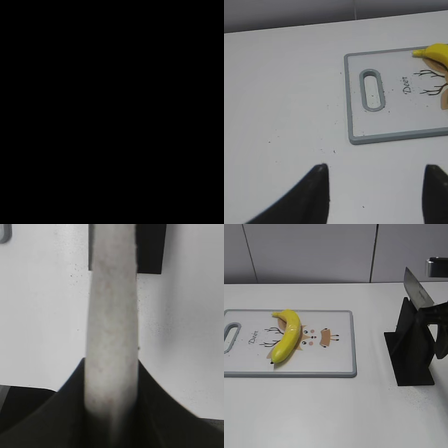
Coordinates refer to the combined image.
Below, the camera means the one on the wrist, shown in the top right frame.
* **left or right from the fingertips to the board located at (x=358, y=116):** Left.
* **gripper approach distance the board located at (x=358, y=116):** 31 cm.
